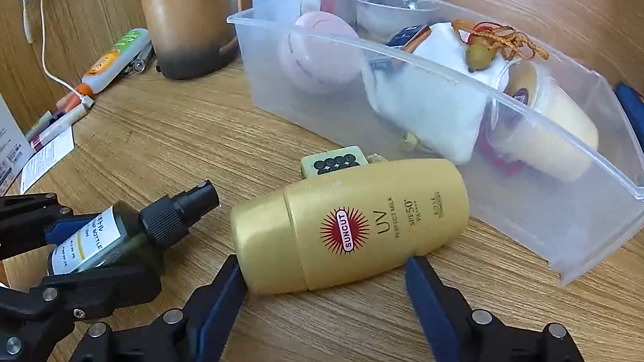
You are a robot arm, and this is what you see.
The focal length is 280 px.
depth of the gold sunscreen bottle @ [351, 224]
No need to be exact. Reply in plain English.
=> In camera coordinates, the gold sunscreen bottle @ [351, 224] has a depth of 10 centimeters.
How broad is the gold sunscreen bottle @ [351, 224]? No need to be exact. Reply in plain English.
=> The breadth of the gold sunscreen bottle @ [351, 224] is about 5 centimeters.
